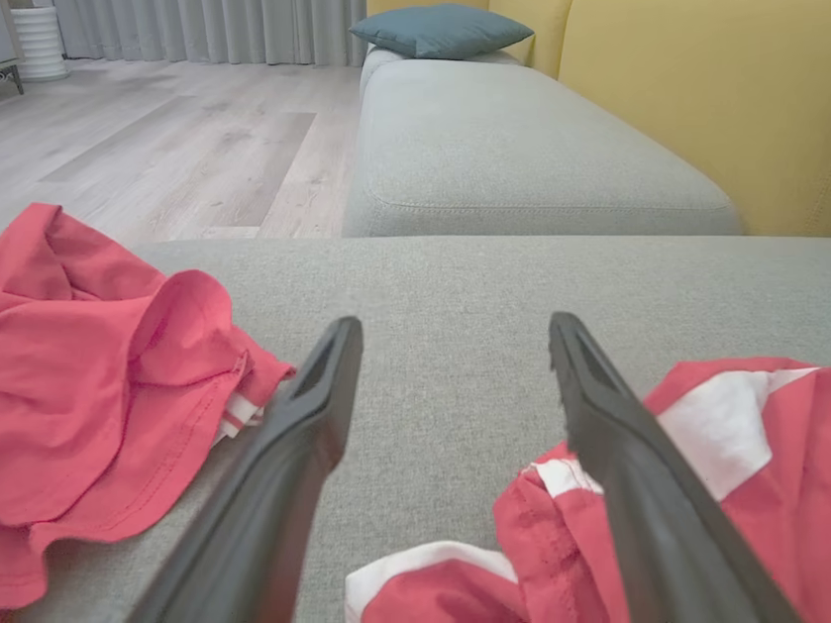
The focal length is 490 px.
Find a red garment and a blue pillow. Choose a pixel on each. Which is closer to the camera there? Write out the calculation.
Red garment: at (19, 421), depth ≈ 21.4 cm
Blue pillow: at (446, 30), depth ≈ 155.7 cm
Comparison: 21.4 < 155.7
Closer: red garment
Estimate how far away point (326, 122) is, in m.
2.133
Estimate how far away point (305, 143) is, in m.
1.863
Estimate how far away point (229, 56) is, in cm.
329.5
